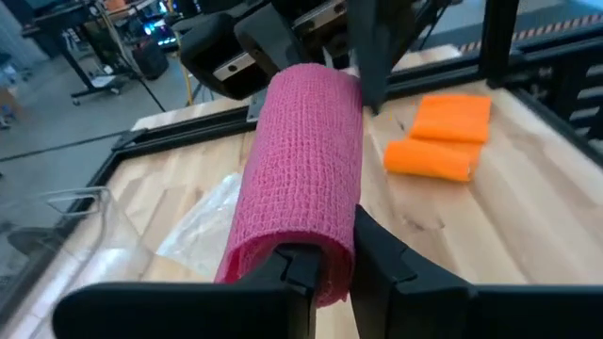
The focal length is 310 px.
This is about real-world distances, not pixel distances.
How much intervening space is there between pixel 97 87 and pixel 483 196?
4.25 meters

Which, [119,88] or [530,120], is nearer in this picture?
[530,120]

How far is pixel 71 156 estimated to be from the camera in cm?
265.2

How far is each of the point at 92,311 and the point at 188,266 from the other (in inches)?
14.81

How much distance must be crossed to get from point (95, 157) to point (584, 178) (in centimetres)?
301.0

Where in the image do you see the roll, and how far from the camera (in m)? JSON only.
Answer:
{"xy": [306, 161], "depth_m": 0.095}

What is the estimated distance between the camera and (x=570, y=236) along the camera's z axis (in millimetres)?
294

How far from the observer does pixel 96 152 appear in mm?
2608

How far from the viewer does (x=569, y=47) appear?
1.684ft

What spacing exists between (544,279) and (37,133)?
4.35 metres

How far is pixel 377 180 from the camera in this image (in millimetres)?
415

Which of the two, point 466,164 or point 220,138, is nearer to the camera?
point 466,164

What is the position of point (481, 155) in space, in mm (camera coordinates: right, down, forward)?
(237, -22, 403)

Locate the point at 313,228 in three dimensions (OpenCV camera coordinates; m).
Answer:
(0.002, 0.014, 0.078)

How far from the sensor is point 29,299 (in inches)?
15.63

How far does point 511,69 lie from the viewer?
51.5 centimetres

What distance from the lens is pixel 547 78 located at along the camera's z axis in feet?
1.75

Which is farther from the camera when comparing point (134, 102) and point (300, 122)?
point (134, 102)
